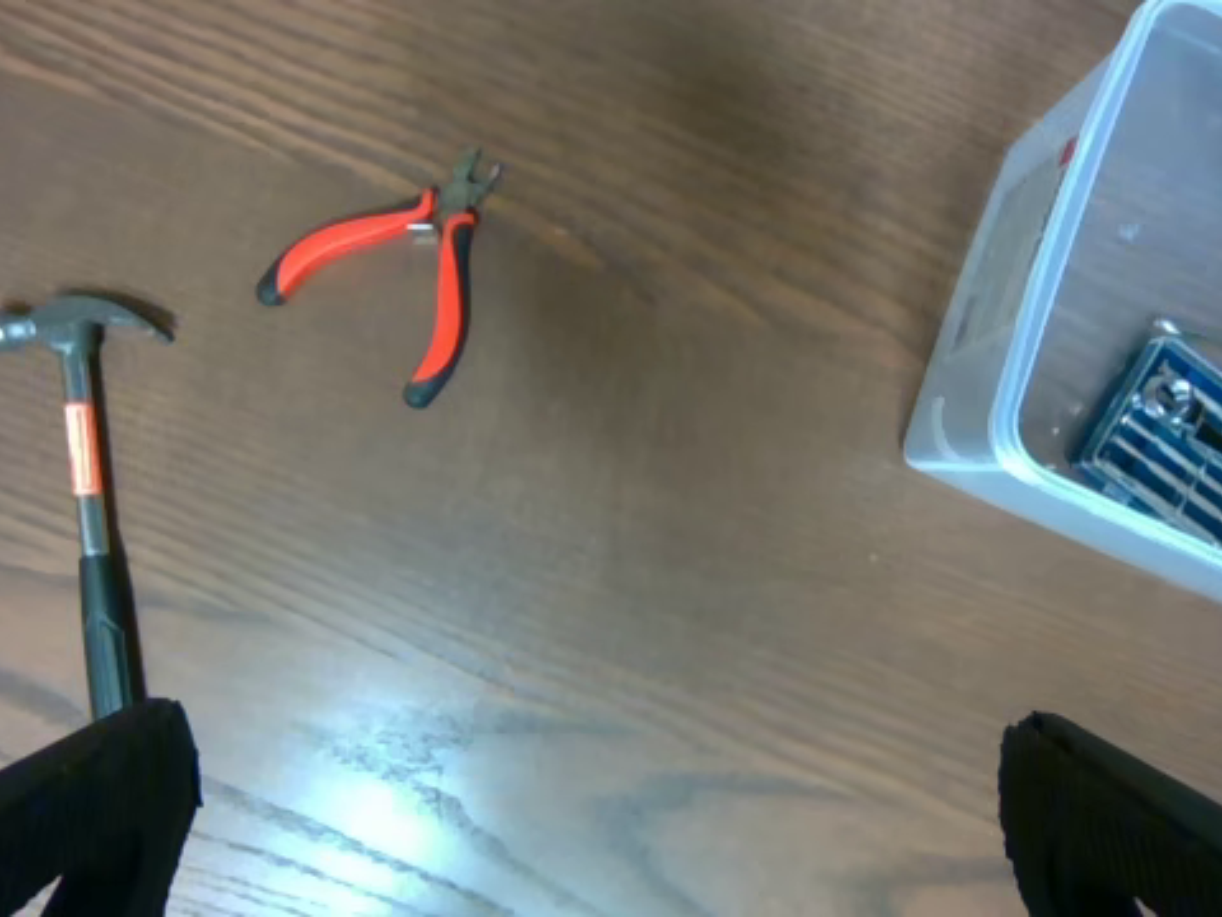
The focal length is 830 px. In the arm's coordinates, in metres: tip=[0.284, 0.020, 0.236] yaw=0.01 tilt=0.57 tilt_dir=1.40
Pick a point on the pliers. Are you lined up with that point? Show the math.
Pliers: at (439, 212)
Going straight down, the gripper lands at: (528, 602)
Error right in the image ~ -0.040 m
Error up in the image ~ 0.161 m
Image right, in the arm's axes = (cos(yaw), sin(yaw)) = (cos(0.01), sin(0.01)) = (1.000, 0.010)
Image up, in the arm's axes = (-sin(yaw), cos(yaw)) = (-0.010, 1.000)
Move = error right * image right + error up * image up = -0.040 * (1.000, 0.010) + 0.161 * (-0.010, 1.000) = (-0.042, 0.161) m
Goal = tip + move = (0.284, 0.020) + (-0.042, 0.161) = (0.242, 0.181) m
Distance to move = sqrt((-0.042)**2 + 0.161**2) = 0.166 m
Lined up (within 0.02 m)? 0.166 >= 0.02, so no
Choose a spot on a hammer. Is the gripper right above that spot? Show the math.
Hammer: at (62, 327)
Going straight down, the gripper lands at: (528, 602)
Error right in the image ~ -0.185 m
Error up in the image ~ 0.106 m
Image right, in the arm's axes = (cos(yaw), sin(yaw)) = (cos(0.01), sin(0.01)) = (1.000, 0.010)
Image up, in the arm's axes = (-sin(yaw), cos(yaw)) = (-0.010, 1.000)
Move = error right * image right + error up * image up = -0.185 * (1.000, 0.010) + 0.106 * (-0.010, 1.000) = (-0.186, 0.104) m
Goal = tip + move = (0.284, 0.020) + (-0.186, 0.104) = (0.098, 0.124) m
Distance to move = sqrt((-0.186)**2 + 0.104**2) = 0.213 m
Lined up (within 0.02 m)? 0.213 >= 0.02, so no
